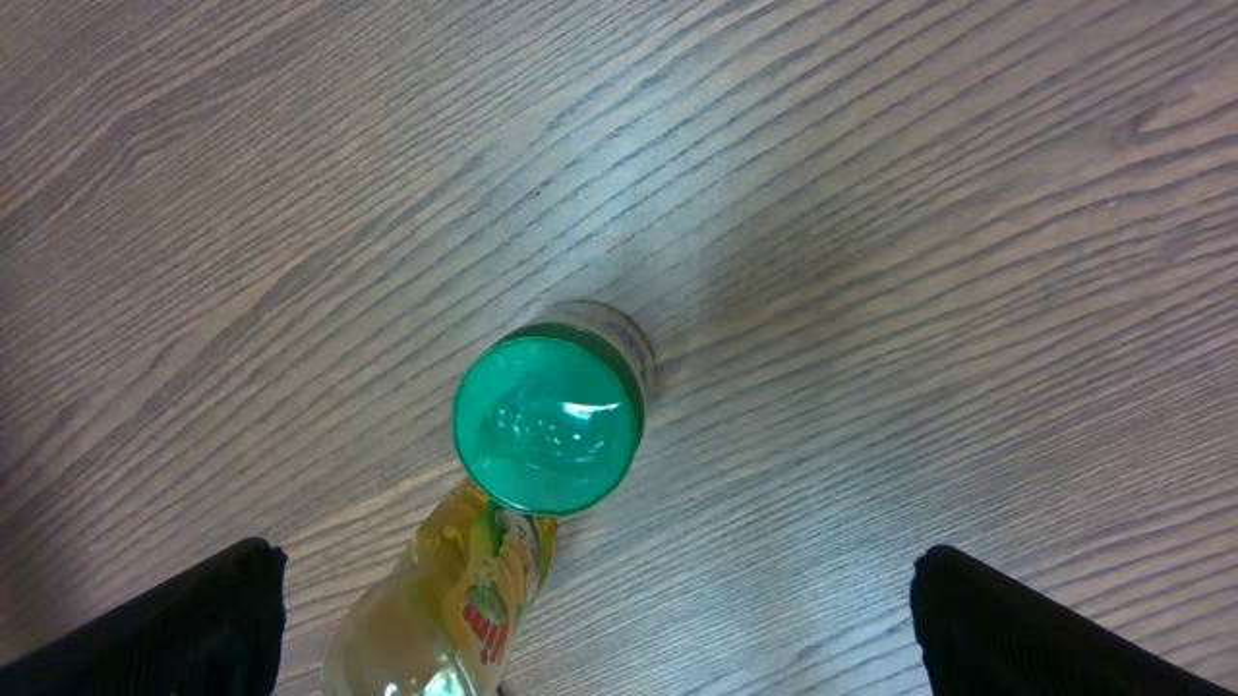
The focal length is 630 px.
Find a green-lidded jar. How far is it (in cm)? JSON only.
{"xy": [552, 397], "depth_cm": 21.0}
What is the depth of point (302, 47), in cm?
28.0
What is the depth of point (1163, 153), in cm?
24.7
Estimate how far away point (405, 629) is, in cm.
20.6
